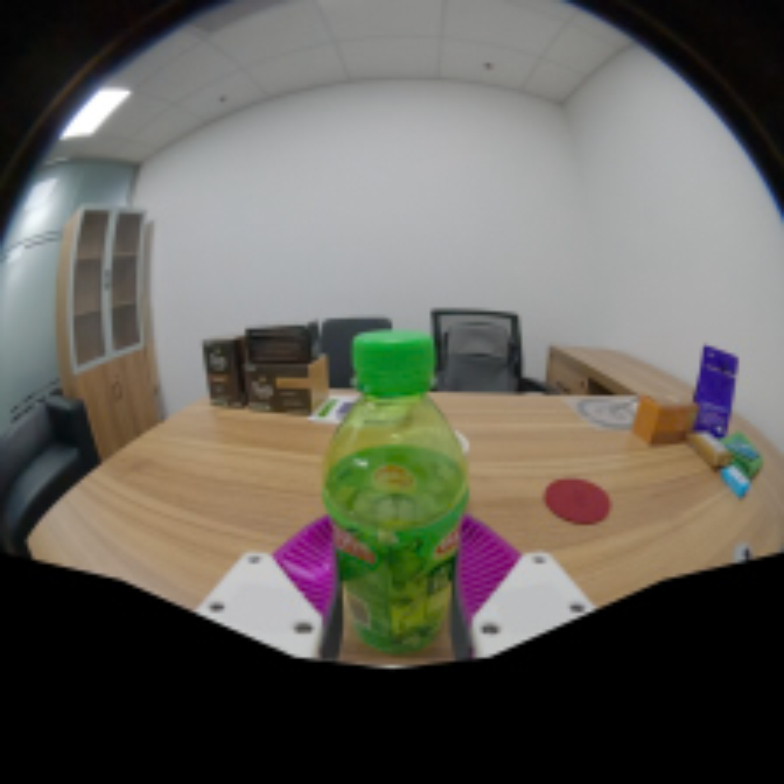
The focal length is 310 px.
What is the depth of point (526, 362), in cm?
165.9
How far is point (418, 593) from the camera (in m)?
0.102
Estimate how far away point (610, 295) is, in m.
1.299
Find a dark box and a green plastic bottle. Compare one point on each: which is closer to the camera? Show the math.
Dark box: at (225, 358), depth ≈ 55.5 cm
Green plastic bottle: at (397, 477), depth ≈ 9.1 cm
Comparison: 9.1 < 55.5
Answer: green plastic bottle
